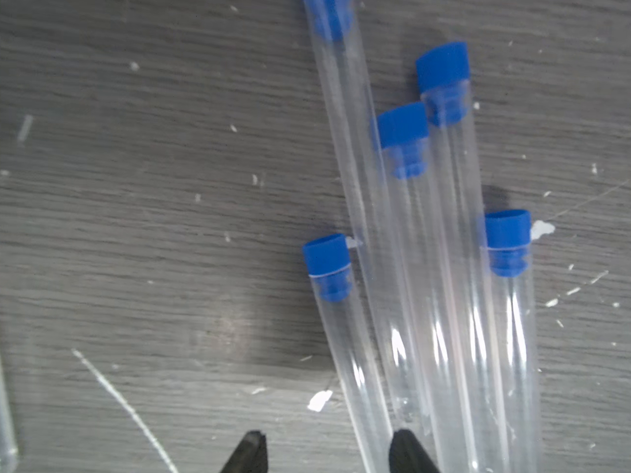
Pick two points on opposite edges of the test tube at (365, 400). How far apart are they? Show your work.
True size ≈ 1.5 cm
Edge pixels: (347, 405), (384, 396)
Size in pixels = sqrt((384 - 347)^2 + (405 - 396)^2) = 38 px
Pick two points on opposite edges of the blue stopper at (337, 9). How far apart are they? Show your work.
True size ≈ 1.4 cm
Edge pixels: (308, 12), (353, 8)
Size in pixels = sqrt((353 - 308)^2 + (12 - 8)^2) = 45 px
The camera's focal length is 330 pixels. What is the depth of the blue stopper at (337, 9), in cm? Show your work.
Distance = focal length * true size / size in pixels = 330 * 1.4 / 45 = 10.3 cm
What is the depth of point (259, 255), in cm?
12.1
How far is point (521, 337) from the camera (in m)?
0.13
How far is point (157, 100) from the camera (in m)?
0.11
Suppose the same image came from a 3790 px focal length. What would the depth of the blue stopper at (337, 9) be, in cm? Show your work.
Distance = focal length * true size / size in pixels = 3790 * 1.4 / 45 = 117.9 cm
